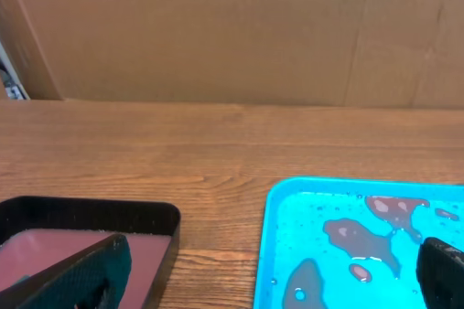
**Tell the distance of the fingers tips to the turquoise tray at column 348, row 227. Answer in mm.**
252 millimetres from the fingertips.

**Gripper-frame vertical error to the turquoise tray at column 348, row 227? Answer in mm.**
It's 153 millimetres down in the gripper's frame.

